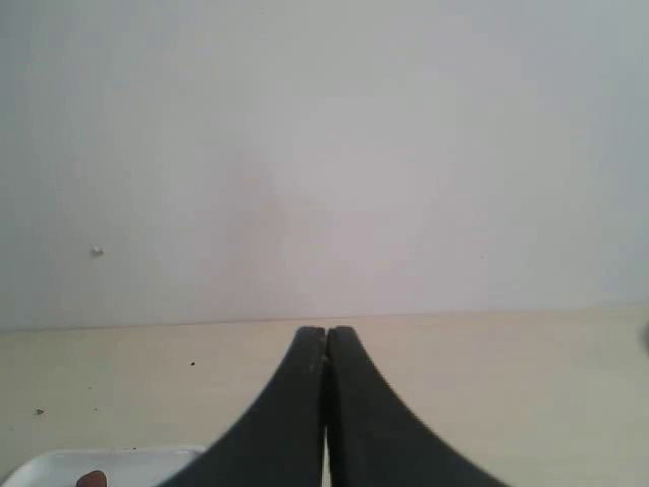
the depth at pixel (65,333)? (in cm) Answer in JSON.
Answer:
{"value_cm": 75.0}
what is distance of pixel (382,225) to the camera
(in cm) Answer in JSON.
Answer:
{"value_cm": 68.4}
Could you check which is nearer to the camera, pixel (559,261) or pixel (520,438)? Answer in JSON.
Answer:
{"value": "pixel (520,438)"}
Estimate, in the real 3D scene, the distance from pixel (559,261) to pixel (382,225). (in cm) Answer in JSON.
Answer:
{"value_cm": 24.8}
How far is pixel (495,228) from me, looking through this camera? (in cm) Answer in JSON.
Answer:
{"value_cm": 68.1}
